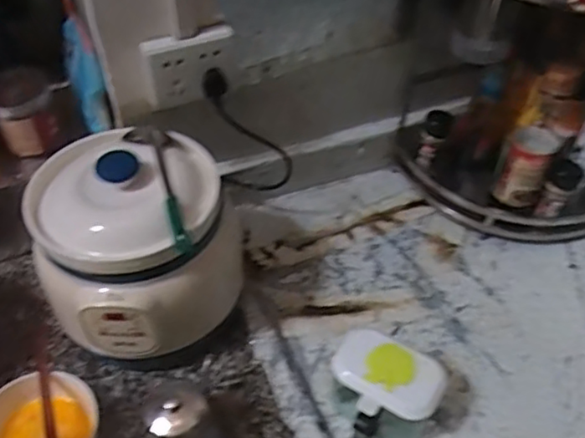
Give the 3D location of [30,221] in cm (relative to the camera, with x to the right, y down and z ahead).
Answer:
(-28.9, 0.2, 66.7)

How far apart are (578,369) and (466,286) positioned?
0.538ft

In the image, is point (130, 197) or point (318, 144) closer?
point (130, 197)

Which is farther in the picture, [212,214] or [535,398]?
[535,398]

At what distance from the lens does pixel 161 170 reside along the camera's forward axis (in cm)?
65.7

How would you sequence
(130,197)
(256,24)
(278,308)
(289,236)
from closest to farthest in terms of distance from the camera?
(130,197)
(256,24)
(278,308)
(289,236)

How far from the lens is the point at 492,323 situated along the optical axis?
808mm

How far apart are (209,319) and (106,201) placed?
0.609ft

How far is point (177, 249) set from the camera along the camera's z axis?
615 millimetres

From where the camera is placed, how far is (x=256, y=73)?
0.79m

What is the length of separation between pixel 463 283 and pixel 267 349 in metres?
0.28

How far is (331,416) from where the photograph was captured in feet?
2.33

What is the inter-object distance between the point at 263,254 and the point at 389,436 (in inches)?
11.80

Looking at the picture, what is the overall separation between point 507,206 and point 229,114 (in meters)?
0.41

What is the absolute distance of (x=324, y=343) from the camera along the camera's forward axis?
0.79 metres

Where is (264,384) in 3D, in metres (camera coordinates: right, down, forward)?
(-0.033, 0.195, 0.726)

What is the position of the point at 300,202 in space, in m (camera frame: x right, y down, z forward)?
(0.012, -0.025, 0.951)

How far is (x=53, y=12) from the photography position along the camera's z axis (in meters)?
0.86

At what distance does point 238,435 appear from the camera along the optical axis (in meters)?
0.69

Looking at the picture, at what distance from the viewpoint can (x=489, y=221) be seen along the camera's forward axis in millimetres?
882

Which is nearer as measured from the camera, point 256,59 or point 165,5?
point 165,5

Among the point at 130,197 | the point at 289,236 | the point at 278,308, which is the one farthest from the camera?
the point at 289,236

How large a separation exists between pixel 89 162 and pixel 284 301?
1.043 ft
